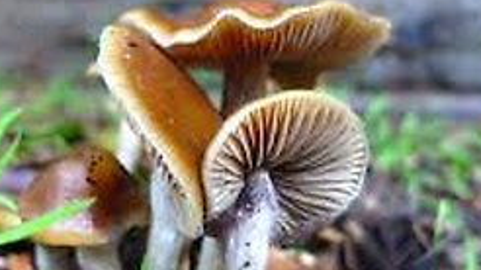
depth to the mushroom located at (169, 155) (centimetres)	30
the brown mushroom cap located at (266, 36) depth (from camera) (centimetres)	33
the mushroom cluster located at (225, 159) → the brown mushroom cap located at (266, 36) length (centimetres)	3
